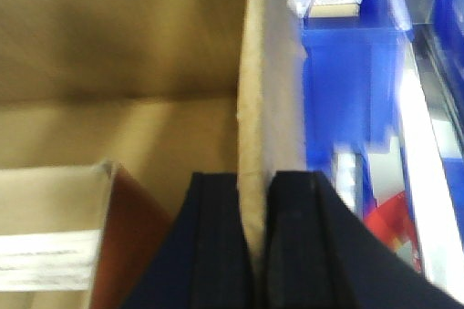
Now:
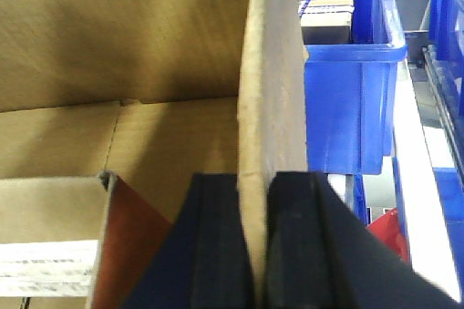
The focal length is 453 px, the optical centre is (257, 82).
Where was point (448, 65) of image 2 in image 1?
[453, 54]
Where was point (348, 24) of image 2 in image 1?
[356, 14]
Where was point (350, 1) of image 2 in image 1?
out of view
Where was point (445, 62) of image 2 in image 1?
[449, 52]
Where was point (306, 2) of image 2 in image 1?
out of view
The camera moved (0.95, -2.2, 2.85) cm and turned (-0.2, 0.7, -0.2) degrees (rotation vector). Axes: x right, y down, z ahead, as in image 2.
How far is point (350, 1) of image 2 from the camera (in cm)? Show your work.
Same point in image 1: out of view, so can't triangulate
Estimated depth ~ 88.4 cm
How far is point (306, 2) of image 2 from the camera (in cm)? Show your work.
Same point in image 1: out of view, so can't triangulate
Estimated depth ~ 89.4 cm
